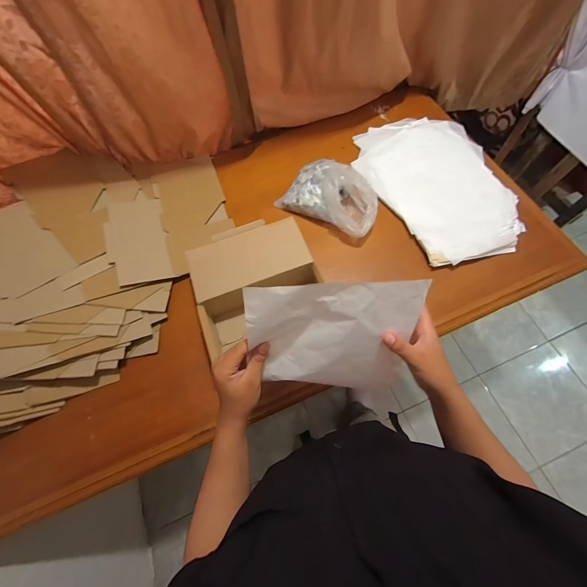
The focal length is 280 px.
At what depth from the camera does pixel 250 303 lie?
0.29 metres

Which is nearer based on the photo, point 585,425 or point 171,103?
point 171,103

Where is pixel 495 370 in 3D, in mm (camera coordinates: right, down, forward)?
(966, 368, 1315)

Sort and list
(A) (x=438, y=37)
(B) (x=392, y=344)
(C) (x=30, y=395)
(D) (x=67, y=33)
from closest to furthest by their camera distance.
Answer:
(B) (x=392, y=344), (D) (x=67, y=33), (C) (x=30, y=395), (A) (x=438, y=37)

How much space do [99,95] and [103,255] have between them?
367mm

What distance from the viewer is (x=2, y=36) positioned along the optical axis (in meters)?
0.53

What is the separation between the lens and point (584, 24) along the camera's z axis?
0.73m

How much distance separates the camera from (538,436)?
1.21 meters

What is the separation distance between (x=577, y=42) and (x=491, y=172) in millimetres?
416

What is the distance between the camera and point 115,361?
628 mm

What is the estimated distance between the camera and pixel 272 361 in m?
0.35

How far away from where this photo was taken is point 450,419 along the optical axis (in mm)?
356

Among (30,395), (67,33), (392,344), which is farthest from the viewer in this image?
(30,395)

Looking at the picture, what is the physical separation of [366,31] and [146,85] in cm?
53.7

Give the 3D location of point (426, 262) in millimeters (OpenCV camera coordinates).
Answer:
(334, -79, 693)

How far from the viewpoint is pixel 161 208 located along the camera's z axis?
79.6 centimetres

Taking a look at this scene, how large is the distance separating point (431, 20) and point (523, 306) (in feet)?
4.30

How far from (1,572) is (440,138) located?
161.1 centimetres

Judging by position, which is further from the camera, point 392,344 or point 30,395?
point 30,395

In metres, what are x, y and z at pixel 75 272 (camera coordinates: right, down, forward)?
(-0.522, -0.049, 0.657)

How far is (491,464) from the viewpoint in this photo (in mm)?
332

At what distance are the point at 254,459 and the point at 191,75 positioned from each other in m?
1.45
